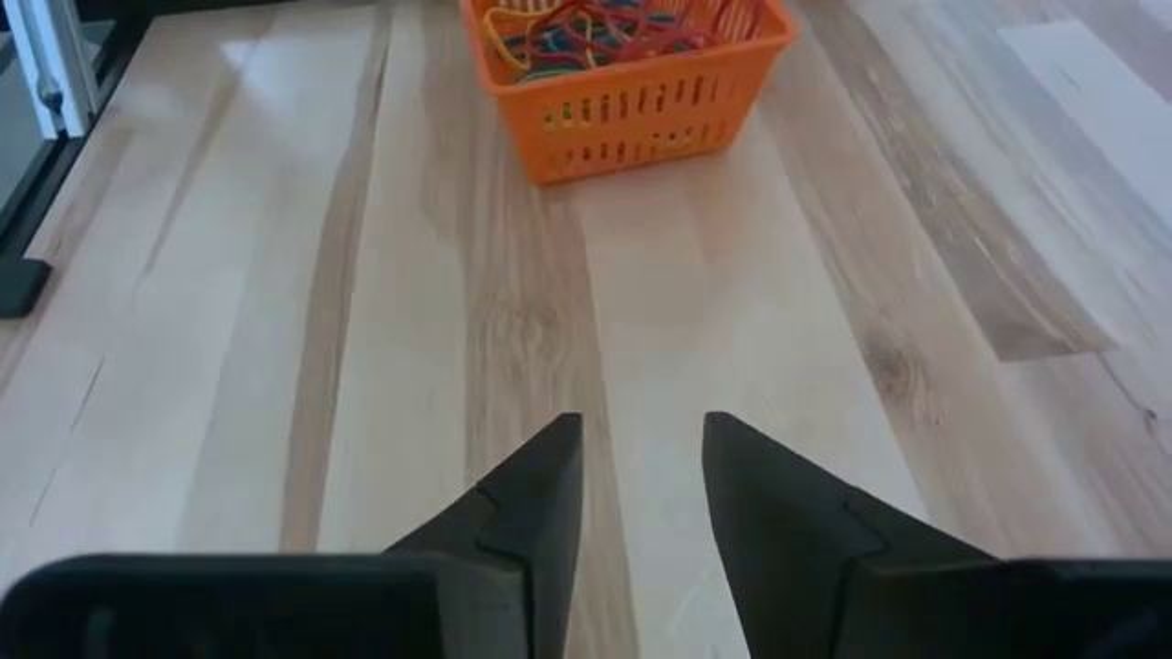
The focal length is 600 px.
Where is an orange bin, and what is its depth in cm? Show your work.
Position in the image: (625, 116)
Endpoints: (489, 91), (757, 91)
Size in pixels = 757 − 489 = 268 px
Real size ≈ 10.1 cm
Distance = focal length × real size / size in pixels = 600 × 10.1 / 268 = 22.6 cm
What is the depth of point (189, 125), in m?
0.285
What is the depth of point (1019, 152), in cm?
24.8
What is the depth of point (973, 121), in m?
0.260
